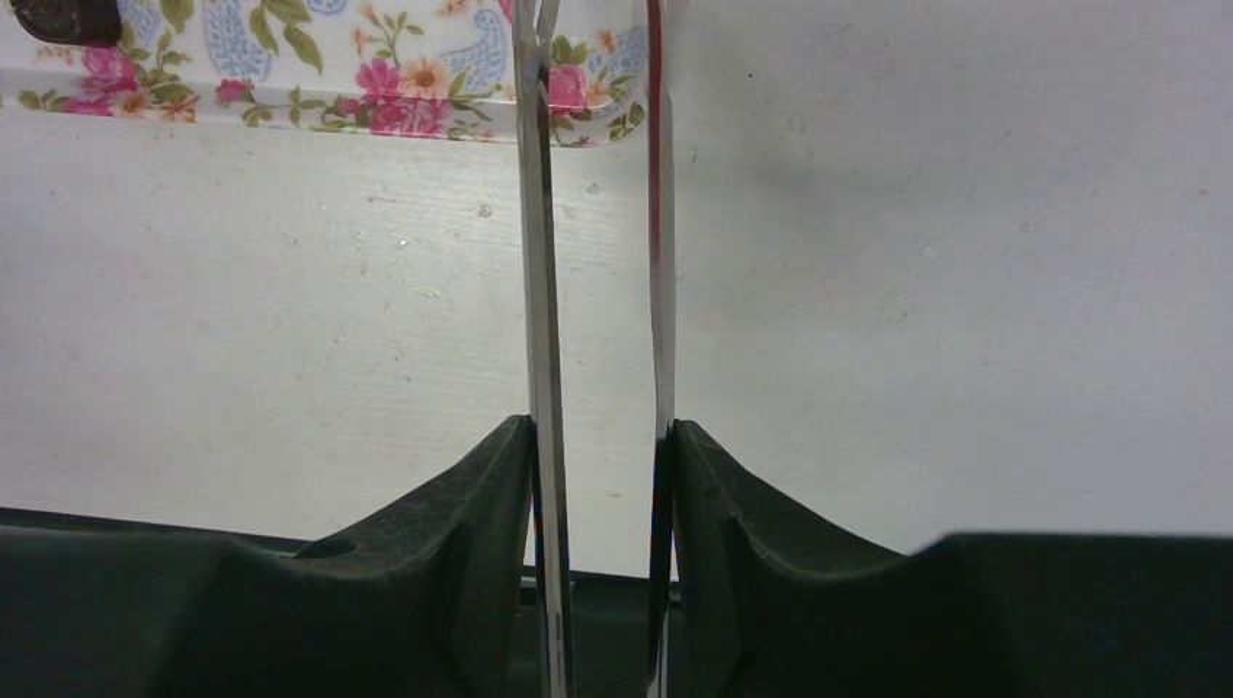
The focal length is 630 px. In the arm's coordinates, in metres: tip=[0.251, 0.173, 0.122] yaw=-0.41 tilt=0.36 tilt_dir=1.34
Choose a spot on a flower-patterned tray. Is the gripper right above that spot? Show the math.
Flower-patterned tray: at (340, 66)
Spot straight below the gripper: (622, 251)
Error right in the image ≈ -0.098 m
Error up in the image ≈ 0.068 m
Image right, in the arm's axes = (cos(yaw), sin(yaw)) = (cos(-0.41), sin(-0.41)) = (0.917, -0.399)
Image up, in the arm's axes = (-sin(yaw), cos(yaw)) = (0.399, 0.917)
Move = error right * image right + error up * image up = -0.098 * (0.917, -0.399) + 0.068 * (0.399, 0.917) = (-0.063, 0.101) m
Goal = tip + move = (0.251, 0.173) + (-0.063, 0.101) = (0.188, 0.274) m
Length of the move = sqrt((-0.063)^2 + 0.101^2) = 0.119 m
Lined up (within 0.02 m)? 0.119 >= 0.02, so no
